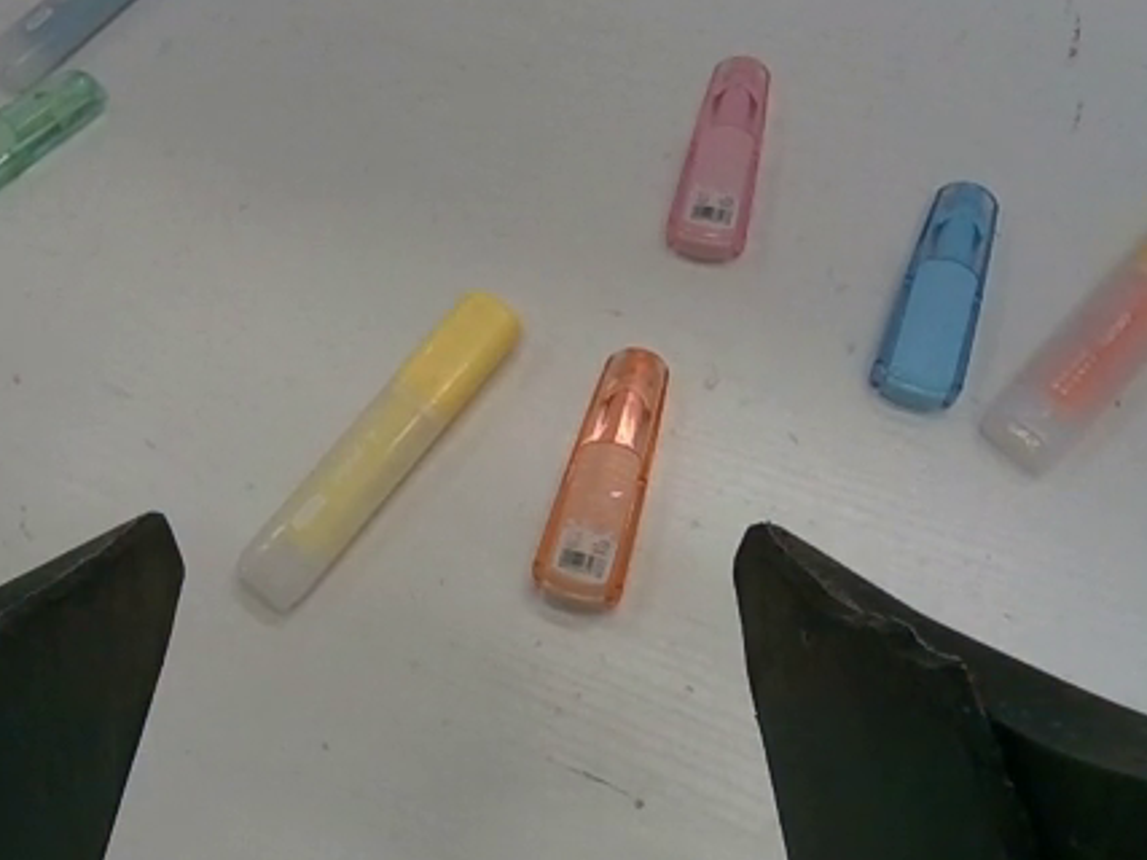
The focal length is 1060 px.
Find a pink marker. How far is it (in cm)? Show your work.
Location: (715, 194)
Endpoints: (690, 152), (756, 165)
Apparent size = √((756 − 690)² + (165 − 152)²) = 67 px
Real size ≈ 2.3 cm
Distance = focal length × real size ÷ apparent size = 1060 × 2.3 ÷ 67 = 36.4 cm
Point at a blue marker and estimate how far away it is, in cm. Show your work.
Location: (936, 315)
Endpoints: (904, 283), (977, 309)
Apparent size = √((977 − 904)² + (309 − 283)²) = 77 px
Real size ≈ 2.4 cm
Distance = focal length × real size ÷ apparent size = 1060 × 2.4 ÷ 77 = 33.0 cm
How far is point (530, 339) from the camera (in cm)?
35.2
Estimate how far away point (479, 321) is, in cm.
33.8
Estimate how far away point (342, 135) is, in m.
0.395
